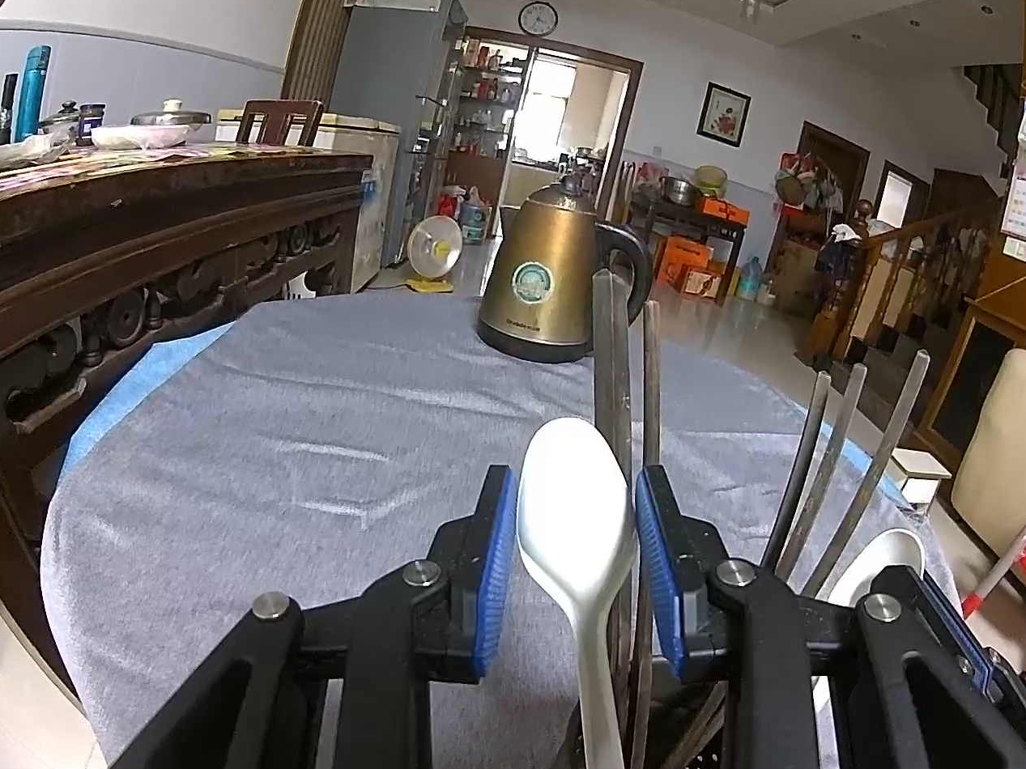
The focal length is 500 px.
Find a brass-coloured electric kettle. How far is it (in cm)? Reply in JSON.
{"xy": [537, 303], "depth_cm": 60.9}
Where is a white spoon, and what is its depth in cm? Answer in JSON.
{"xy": [577, 540], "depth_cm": 11.4}
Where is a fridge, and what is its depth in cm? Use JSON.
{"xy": [402, 50], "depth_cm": 244.7}
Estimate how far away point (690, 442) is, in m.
0.52
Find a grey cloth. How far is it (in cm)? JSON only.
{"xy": [308, 456], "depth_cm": 35.0}
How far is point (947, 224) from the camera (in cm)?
279.3
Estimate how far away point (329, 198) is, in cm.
80.6
